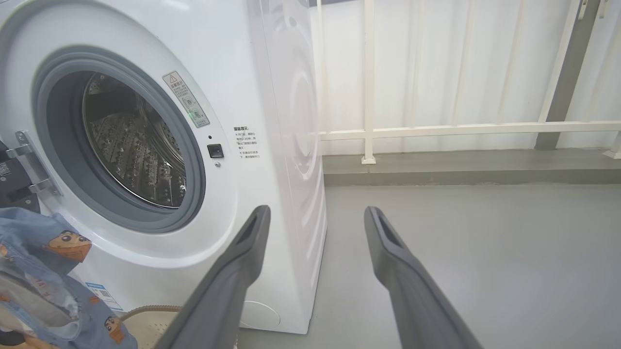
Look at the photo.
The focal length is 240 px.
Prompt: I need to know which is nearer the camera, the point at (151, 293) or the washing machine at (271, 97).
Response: Of the point at (151, 293) and the washing machine at (271, 97), the lower depth value goes to the washing machine at (271, 97).

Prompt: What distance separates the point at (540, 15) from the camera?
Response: The distance from the camera to the point at (540, 15) comes out to 87.7 cm.

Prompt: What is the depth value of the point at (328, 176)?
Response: The image puts the point at (328, 176) at a depth of 118.7 cm.

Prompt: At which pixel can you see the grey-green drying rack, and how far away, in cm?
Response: I can't find the grey-green drying rack in this picture.

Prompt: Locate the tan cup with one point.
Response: There isn't a tan cup in this view.

